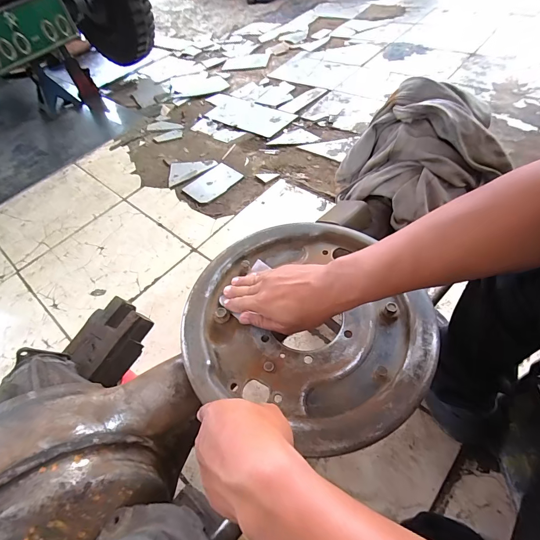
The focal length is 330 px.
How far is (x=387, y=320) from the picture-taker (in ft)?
1.30

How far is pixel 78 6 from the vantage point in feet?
3.58

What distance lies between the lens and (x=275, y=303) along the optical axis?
35.4 centimetres

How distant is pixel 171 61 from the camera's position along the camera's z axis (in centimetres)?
174.7

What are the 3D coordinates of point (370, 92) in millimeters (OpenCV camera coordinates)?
(407, -719, 1327)

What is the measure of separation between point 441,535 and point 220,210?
0.92 metres

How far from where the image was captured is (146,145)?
129.3cm

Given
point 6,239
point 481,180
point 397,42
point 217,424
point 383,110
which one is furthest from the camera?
point 397,42

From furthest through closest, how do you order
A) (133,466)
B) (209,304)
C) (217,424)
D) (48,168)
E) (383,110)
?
1. (48,168)
2. (383,110)
3. (209,304)
4. (133,466)
5. (217,424)

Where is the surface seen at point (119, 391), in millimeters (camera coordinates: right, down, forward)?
(-172, 139, 374)

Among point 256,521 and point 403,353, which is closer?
point 256,521

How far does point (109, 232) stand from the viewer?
3.387ft

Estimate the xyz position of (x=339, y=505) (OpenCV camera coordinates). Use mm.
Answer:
(40, 135, 187)

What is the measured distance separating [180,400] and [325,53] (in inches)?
68.53

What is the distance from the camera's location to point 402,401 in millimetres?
330

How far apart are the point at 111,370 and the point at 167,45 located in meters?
1.99

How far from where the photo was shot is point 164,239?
1000 mm

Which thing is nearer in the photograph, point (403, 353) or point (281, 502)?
point (281, 502)

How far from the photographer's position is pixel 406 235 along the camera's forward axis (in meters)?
0.31

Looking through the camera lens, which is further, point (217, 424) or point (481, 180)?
point (481, 180)

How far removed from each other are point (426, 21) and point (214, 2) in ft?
4.63

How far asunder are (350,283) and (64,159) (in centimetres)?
137.0

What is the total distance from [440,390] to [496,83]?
1.21 meters
